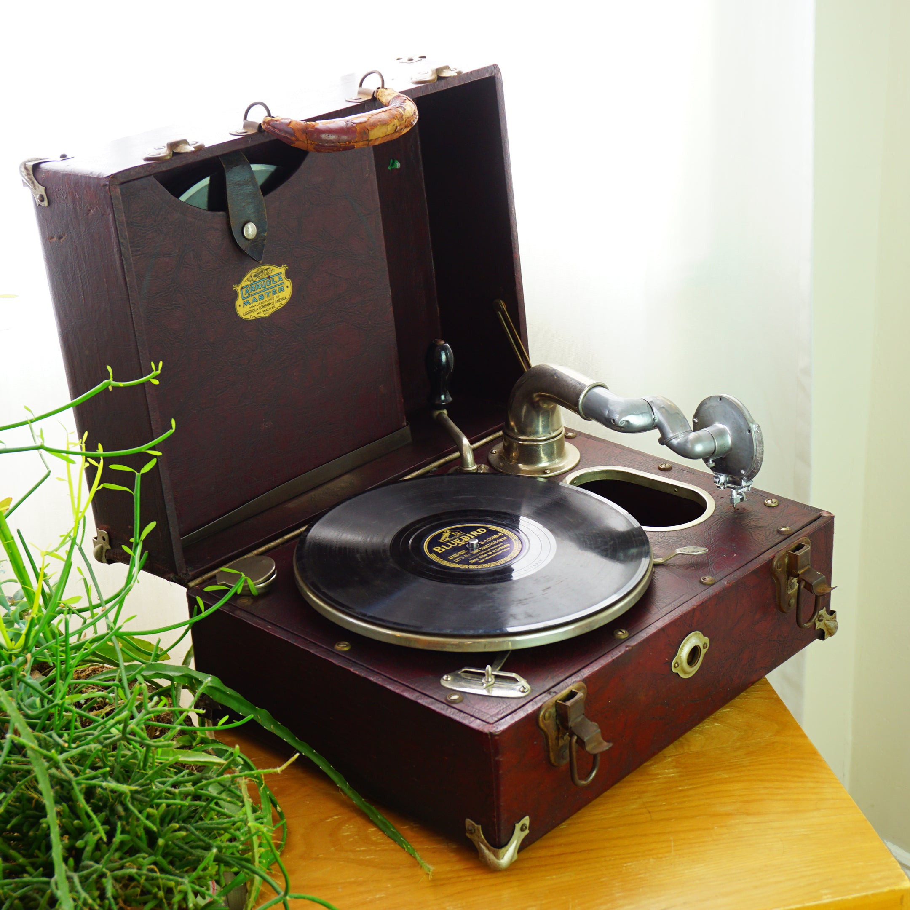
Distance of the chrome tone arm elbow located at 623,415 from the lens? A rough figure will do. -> It's 1.22m away.
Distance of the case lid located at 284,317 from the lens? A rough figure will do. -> It's 1.25m away.
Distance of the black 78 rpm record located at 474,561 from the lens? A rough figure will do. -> It's 1.14m away.
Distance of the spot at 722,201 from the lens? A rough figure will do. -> It's 1.53m away.
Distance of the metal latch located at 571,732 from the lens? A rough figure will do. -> It's 1.03m away.
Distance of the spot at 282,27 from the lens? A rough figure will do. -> It's 1.32m away.
